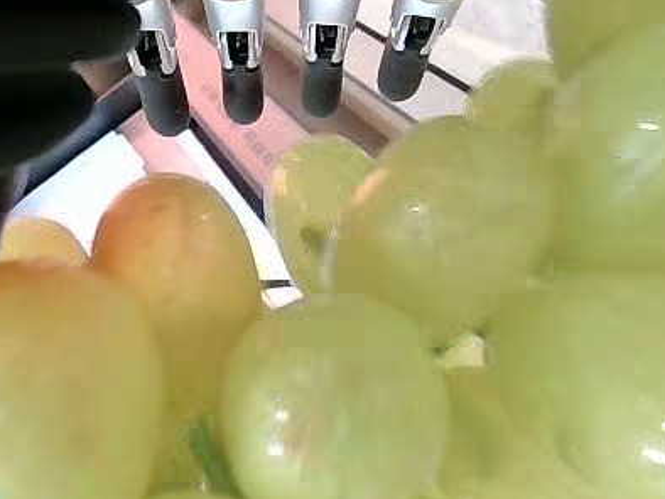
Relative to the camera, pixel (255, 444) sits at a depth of 6.2 centimeters.
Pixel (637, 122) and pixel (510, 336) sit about 3.0 centimeters from each other.
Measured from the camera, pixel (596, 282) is 7.0 centimeters away.
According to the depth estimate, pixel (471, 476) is 7.6 centimeters from the camera.
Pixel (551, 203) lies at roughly 7.2 centimeters from the camera.
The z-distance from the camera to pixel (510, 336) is 7.4 centimeters.
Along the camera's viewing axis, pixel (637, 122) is 6.8 centimeters out.
